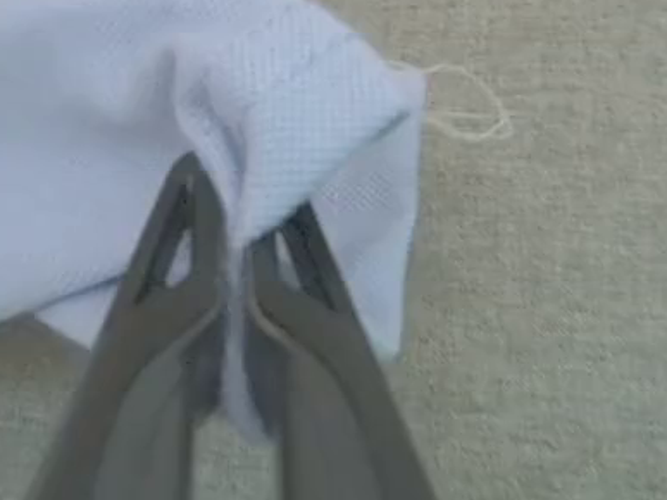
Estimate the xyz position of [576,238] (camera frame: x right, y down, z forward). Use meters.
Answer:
(0.051, -0.003, 0.191)

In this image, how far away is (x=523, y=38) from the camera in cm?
21.3

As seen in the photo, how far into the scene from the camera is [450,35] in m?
0.218

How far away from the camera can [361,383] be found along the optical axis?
0.076 metres

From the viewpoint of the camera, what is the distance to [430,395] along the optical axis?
0.184 m

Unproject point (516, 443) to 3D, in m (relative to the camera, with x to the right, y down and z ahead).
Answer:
(0.034, 0.036, 0.179)

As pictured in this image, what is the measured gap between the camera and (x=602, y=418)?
0.583ft

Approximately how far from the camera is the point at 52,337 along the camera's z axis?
0.200 meters

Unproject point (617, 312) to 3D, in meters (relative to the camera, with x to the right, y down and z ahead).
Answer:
(0.056, 0.011, 0.184)

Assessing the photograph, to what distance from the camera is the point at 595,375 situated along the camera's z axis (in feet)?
0.593

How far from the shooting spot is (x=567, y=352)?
0.183m

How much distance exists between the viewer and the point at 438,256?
0.639 ft
